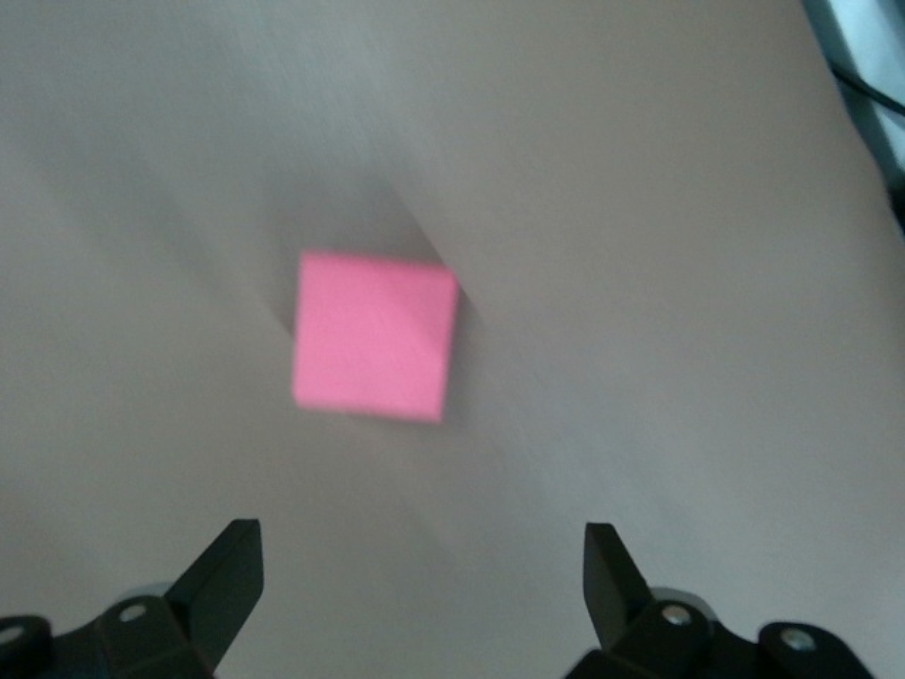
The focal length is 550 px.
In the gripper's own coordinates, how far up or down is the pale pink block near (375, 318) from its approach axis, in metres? The TCP, moving up or down in gripper coordinates to center on the pale pink block near (375, 318), needs to go 0.068 m up.
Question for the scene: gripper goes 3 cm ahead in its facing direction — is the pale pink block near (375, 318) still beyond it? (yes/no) Yes
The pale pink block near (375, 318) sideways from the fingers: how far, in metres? For the pale pink block near (375, 318): 0.022 m left.
